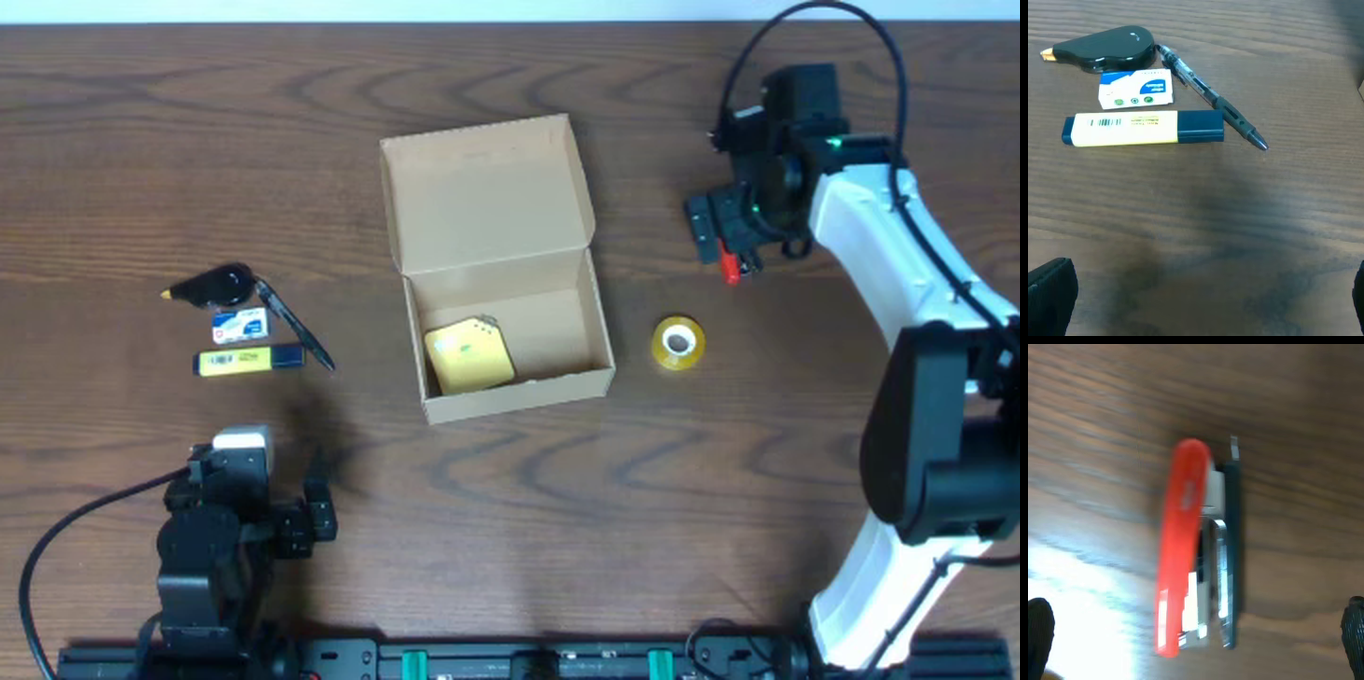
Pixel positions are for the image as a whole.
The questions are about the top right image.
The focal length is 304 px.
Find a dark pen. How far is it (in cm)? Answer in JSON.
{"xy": [1211, 96], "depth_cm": 24.2}
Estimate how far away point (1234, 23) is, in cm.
30.4
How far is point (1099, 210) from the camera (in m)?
0.199
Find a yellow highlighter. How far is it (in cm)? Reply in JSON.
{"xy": [1141, 128], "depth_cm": 21.5}
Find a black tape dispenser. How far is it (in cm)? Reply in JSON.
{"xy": [1107, 49], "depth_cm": 25.4}
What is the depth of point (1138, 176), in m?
0.212
